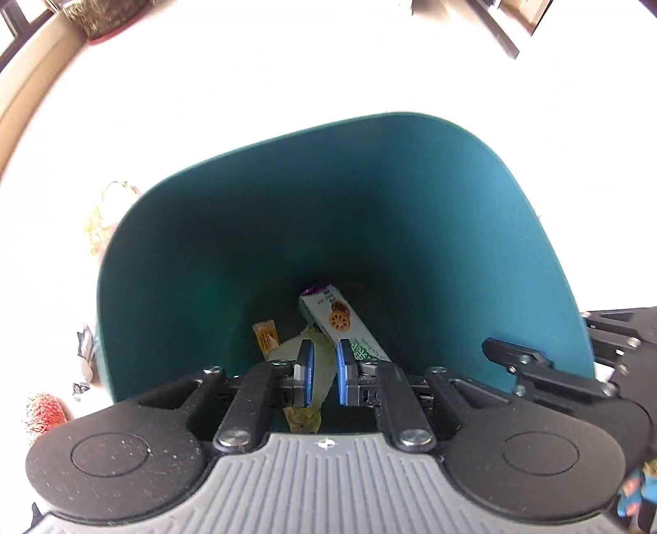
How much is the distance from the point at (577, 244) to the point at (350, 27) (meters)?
0.706 meters
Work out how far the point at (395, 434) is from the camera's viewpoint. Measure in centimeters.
6.0 centimeters
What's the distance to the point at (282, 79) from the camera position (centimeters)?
51.7 centimeters
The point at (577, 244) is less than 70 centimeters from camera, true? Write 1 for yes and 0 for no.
1
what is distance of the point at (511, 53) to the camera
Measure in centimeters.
55.0 centimeters
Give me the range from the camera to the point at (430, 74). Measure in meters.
0.550 meters
